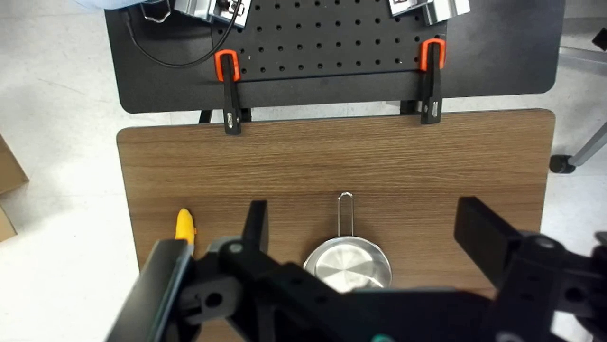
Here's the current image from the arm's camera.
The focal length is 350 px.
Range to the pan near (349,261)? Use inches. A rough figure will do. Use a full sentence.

The depth of the pan near (349,261) is 22 inches.

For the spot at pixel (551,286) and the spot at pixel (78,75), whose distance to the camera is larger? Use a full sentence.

Seen from the camera, of the spot at pixel (551,286) and the spot at pixel (78,75) the further one is the spot at pixel (78,75).

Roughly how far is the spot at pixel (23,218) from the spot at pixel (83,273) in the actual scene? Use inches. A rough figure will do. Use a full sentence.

The real-world distance between the spot at pixel (23,218) and the spot at pixel (83,273) is approximately 12 inches.

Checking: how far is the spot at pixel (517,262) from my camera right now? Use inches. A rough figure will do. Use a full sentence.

Relative to the camera, the spot at pixel (517,262) sits at a depth of 4 inches.

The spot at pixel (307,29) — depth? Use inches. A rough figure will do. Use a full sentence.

The spot at pixel (307,29) is at a depth of 17 inches.

